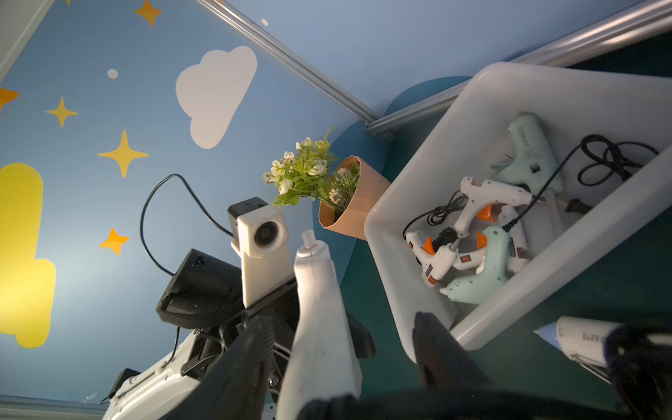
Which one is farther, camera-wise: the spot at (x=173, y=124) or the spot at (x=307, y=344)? the spot at (x=173, y=124)
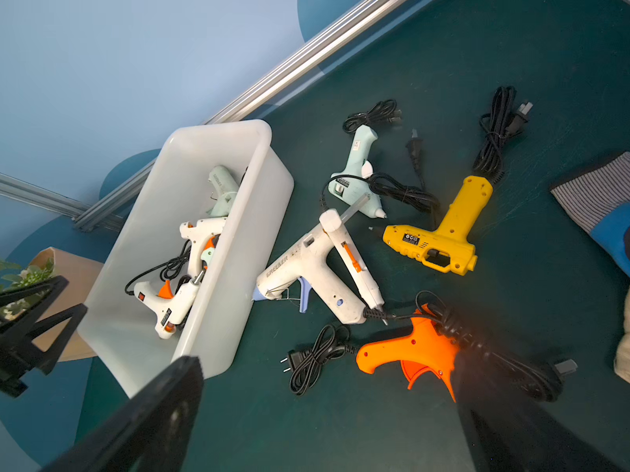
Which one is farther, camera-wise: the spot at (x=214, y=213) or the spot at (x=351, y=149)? the spot at (x=214, y=213)
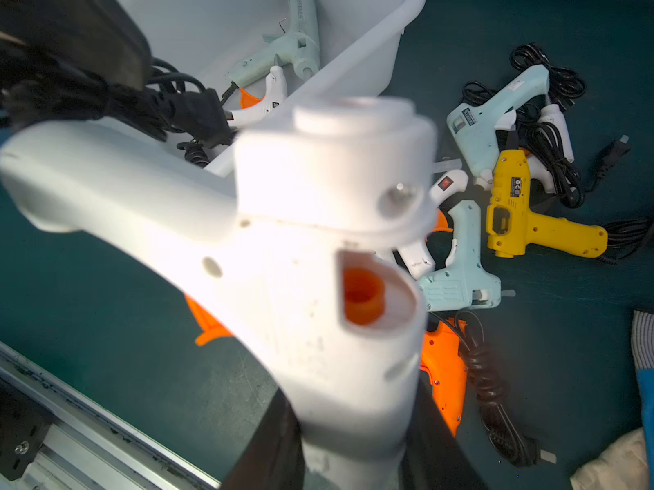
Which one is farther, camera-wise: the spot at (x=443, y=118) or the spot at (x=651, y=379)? the spot at (x=443, y=118)
